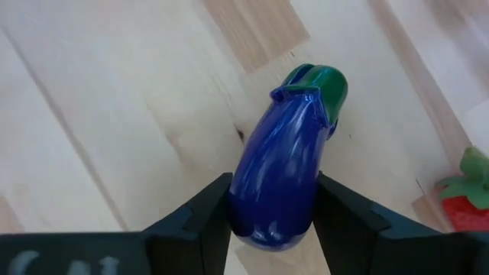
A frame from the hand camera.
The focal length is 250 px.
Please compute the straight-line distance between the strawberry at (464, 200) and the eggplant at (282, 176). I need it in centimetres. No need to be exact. about 10 cm
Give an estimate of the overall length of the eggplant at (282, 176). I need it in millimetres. about 73 mm
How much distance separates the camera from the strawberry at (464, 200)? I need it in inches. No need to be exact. about 4 in
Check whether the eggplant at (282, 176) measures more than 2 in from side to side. no
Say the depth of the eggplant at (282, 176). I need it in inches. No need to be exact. about 3 in
